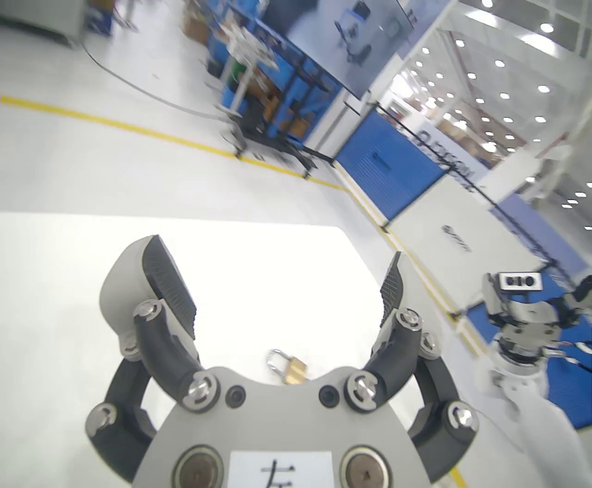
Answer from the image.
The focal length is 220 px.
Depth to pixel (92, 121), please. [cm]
about 133 cm

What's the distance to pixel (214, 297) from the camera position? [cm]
about 38 cm

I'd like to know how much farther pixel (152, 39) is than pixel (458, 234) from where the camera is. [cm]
about 38 cm

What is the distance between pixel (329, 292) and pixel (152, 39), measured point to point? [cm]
about 413 cm

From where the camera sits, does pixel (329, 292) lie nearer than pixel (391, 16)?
yes

